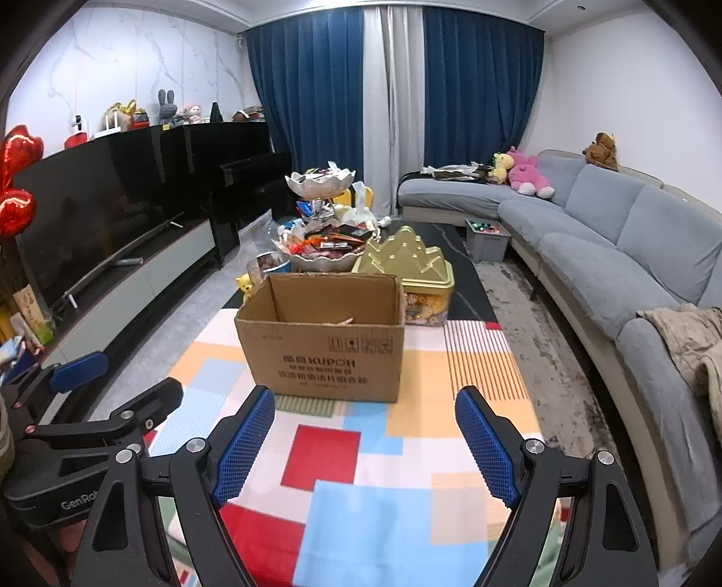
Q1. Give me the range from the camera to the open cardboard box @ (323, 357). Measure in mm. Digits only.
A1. 367

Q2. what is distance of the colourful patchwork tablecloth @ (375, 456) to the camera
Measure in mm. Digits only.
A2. 344

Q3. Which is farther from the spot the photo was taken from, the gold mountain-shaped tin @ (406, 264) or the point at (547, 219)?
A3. point at (547, 219)

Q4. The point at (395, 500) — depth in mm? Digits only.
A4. 288

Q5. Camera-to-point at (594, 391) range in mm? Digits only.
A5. 796

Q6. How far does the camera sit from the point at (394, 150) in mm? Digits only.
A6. 2308

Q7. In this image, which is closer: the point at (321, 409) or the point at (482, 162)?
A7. point at (321, 409)

